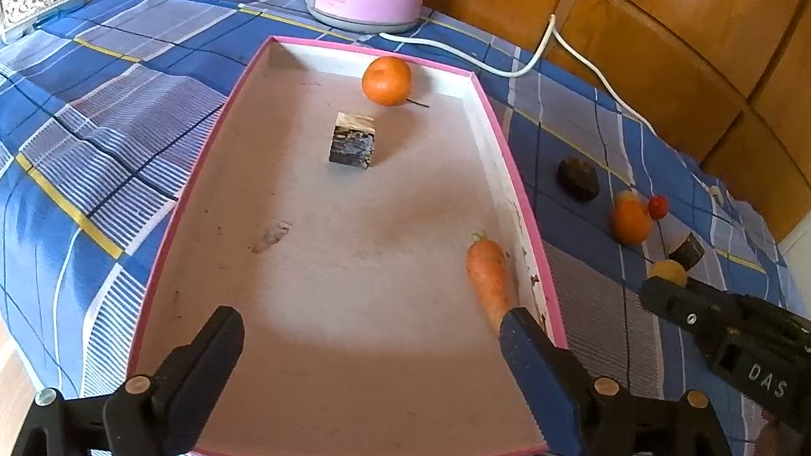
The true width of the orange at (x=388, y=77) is 4 cm.
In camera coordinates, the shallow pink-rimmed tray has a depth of 15 cm.
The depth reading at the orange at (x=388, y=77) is 26 cm.
